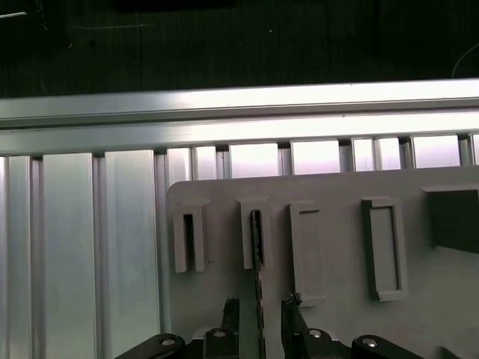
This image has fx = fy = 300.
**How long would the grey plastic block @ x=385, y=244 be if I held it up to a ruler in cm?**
approx. 5.9 cm

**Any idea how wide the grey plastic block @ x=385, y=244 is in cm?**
approx. 2.1 cm

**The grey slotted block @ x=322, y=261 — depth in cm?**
approx. 17.4 cm

